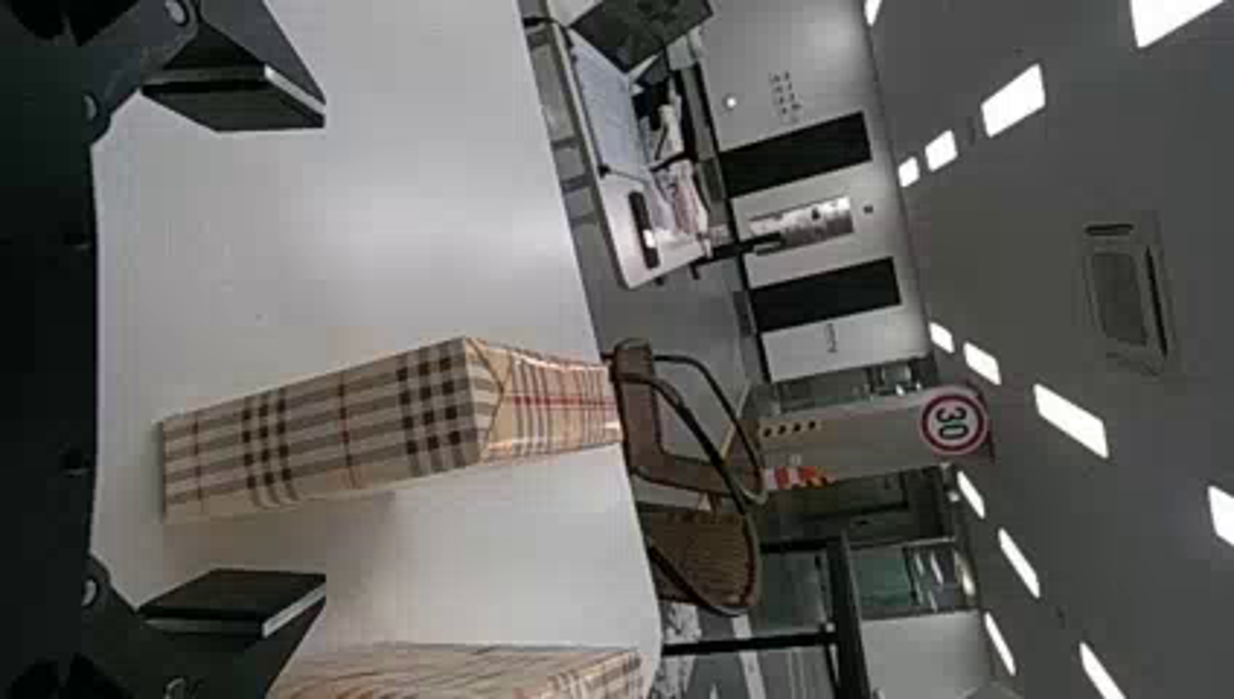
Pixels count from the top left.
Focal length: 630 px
Side to side, the width of the plaid box located at (318,438) is about 3.0 cm.
